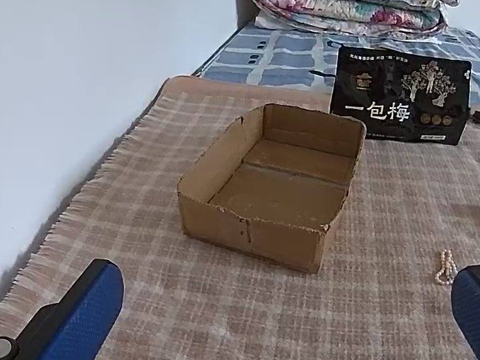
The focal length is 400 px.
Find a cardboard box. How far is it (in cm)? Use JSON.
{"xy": [272, 184], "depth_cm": 52.4}
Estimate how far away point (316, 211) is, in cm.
48.0
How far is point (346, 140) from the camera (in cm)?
58.4
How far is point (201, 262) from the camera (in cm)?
40.4
